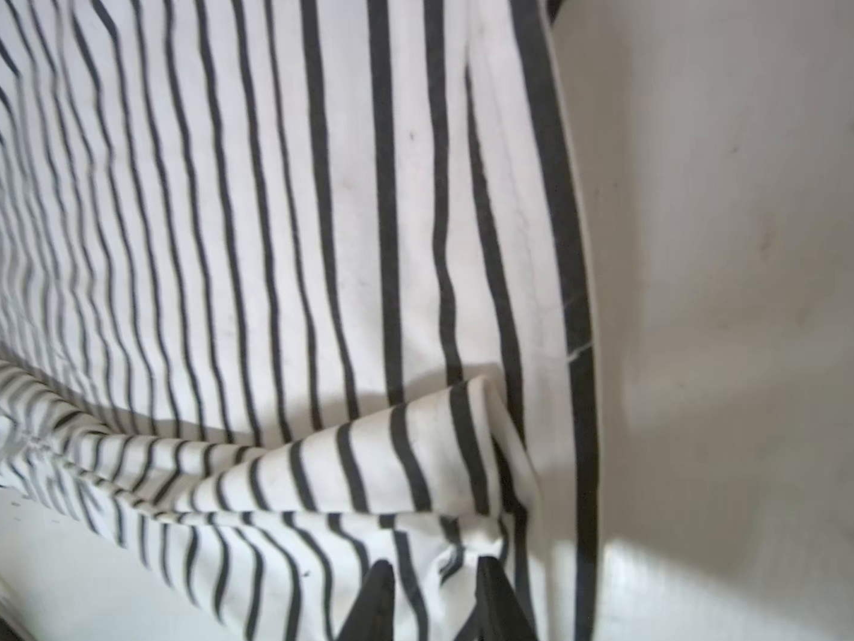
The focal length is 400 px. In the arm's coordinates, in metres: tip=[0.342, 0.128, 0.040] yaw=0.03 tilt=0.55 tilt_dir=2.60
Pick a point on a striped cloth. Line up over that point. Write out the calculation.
Striped cloth: at (234, 219)
Going straight down, the gripper lands at: (454, 543)
Gap right in the image ≈ -0.089 m
Gap up in the image ≈ 0.084 m
Image right, in the arm's axes = (cos(yaw), sin(yaw)) = (cos(0.03), sin(0.03)) = (1.000, 0.030)
Image up, in the arm's axes = (-sin(yaw), cos(yaw)) = (-0.030, 1.000)
Move = gap right * image right + gap up * image up = -0.089 * (1.000, 0.030) + 0.084 * (-0.030, 1.000) = (-0.092, 0.081) m
New position = tip + move = (0.342, 0.128) + (-0.092, 0.081) = (0.250, 0.209) m
Length of the move = sqrt((-0.092)^2 + 0.081^2) = 0.123 m
Lined up before the move (within 0.02 m)? 0.123 >= 0.02, so no
